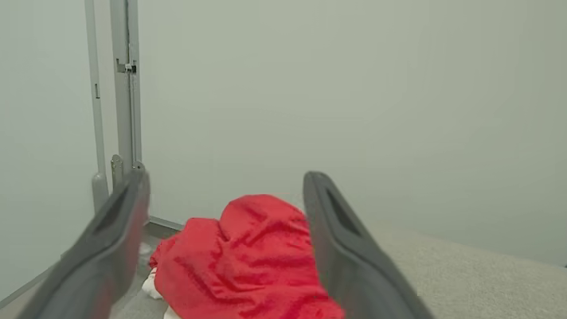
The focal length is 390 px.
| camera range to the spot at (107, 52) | 82.2 cm |
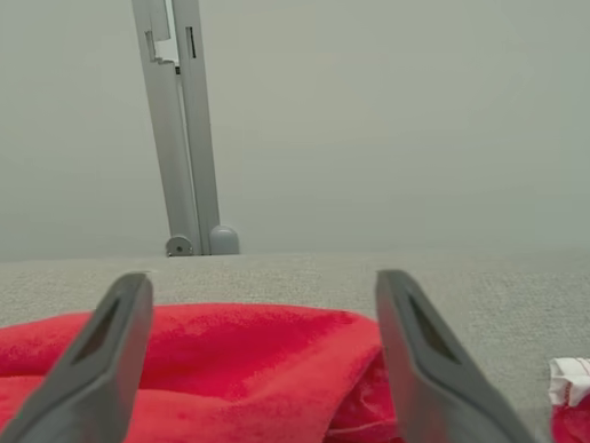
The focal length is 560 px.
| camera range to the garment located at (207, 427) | 18.9 cm |
